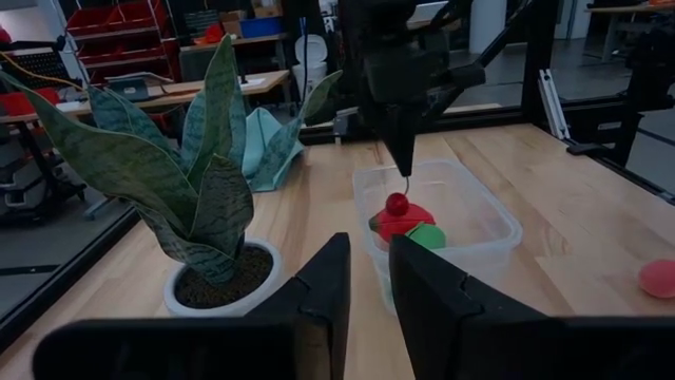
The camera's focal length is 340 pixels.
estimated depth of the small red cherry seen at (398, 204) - 38 centimeters
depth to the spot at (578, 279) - 33 centimeters
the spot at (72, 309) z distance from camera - 36 centimeters
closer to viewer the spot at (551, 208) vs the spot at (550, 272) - the spot at (550, 272)
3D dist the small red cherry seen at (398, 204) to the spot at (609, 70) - 479 centimeters
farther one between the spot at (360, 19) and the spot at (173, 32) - the spot at (173, 32)
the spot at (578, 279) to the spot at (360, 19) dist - 32 centimeters
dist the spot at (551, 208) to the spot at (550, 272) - 13 centimeters
